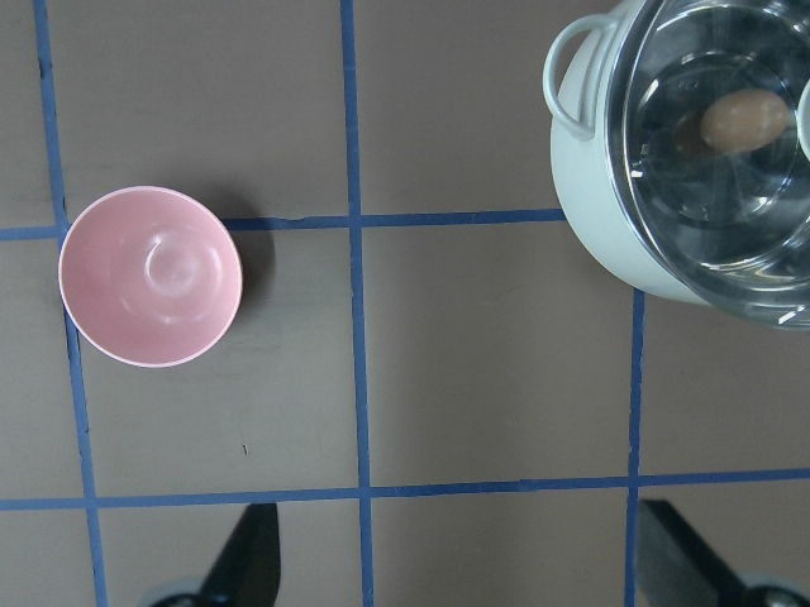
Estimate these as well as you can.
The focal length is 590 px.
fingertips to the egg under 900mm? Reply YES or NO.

YES

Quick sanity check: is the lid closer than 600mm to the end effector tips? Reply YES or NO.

YES

